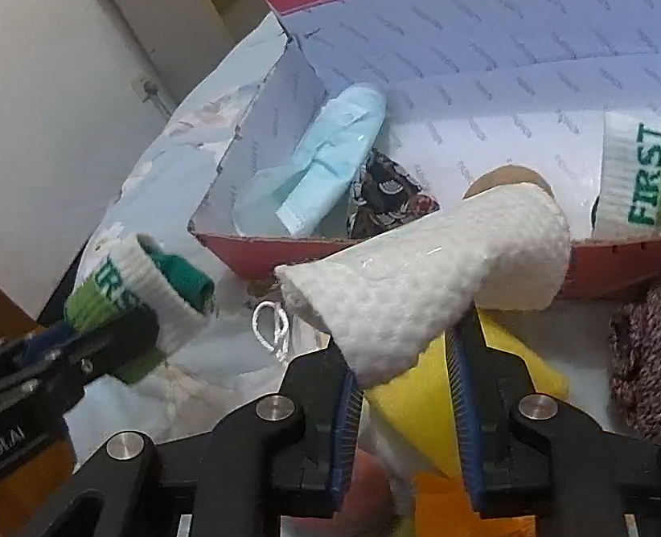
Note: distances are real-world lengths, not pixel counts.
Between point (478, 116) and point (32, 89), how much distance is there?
1399mm

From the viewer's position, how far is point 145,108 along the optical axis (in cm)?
154.7

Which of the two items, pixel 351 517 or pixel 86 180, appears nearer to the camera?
pixel 351 517

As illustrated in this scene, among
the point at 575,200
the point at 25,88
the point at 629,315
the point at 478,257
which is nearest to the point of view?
the point at 478,257

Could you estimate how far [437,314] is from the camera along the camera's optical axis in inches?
4.16

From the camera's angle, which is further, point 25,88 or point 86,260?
point 25,88

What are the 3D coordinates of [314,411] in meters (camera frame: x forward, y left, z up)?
(0.088, 0.004, -0.026)

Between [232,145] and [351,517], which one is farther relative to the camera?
[232,145]

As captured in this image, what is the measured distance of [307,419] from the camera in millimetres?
86

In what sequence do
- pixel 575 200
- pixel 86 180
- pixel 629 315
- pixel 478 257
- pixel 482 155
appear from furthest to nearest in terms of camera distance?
pixel 86 180 > pixel 482 155 > pixel 575 200 > pixel 629 315 > pixel 478 257

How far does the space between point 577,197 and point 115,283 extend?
210 millimetres

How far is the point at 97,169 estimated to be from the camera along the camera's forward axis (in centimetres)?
142.6

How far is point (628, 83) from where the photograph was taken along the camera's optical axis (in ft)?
0.748

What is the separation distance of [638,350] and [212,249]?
21.7cm

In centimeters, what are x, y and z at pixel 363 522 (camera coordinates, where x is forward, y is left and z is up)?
(16.8, -0.8, -9.5)

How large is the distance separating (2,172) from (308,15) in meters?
1.254

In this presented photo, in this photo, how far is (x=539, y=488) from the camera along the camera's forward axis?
6.6 centimetres

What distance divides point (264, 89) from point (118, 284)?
17.4cm

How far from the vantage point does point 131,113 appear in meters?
1.500

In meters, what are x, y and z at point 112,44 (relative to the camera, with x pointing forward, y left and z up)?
(1.397, 0.743, 0.688)

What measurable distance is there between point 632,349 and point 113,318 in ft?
0.643

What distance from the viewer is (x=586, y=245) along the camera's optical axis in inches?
5.98

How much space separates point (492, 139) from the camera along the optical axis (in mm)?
256
